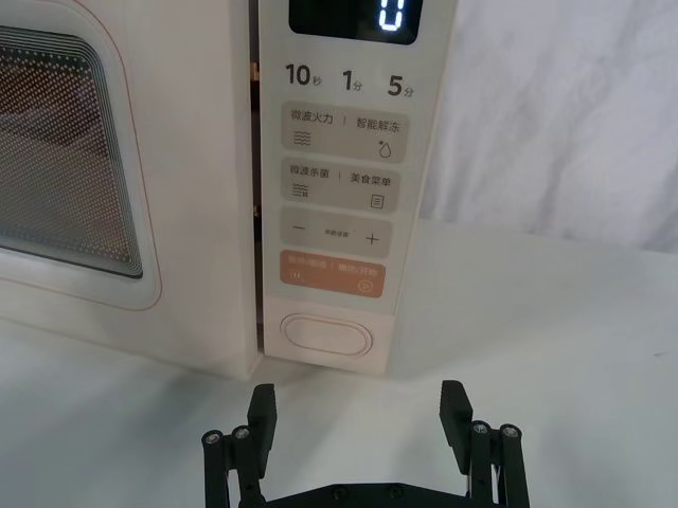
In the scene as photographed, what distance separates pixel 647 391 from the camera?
0.30 m

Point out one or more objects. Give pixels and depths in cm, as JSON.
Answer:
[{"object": "button", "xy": [325, 334], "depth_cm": 26.1}]

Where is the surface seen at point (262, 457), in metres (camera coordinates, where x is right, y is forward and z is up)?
(-0.028, 0.147, -0.070)

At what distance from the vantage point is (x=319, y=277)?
0.779 feet

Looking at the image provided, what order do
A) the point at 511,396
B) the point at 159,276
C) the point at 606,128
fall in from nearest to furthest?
1. the point at 159,276
2. the point at 511,396
3. the point at 606,128

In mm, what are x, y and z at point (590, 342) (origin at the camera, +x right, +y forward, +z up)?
(205, 343, -68)

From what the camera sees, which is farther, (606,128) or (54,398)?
(606,128)

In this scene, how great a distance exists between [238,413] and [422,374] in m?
0.13

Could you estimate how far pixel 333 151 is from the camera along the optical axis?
19.8 centimetres

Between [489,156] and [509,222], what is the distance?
0.10 metres

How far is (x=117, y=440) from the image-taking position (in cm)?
23.4

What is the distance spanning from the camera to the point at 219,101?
0.19 metres

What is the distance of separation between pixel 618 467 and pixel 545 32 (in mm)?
429

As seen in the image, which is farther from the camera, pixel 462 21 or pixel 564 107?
pixel 564 107

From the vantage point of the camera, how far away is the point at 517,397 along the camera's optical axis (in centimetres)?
28.6

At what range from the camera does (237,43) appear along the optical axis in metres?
0.18

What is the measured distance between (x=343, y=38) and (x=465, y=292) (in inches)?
10.80

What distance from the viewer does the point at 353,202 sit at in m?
0.21
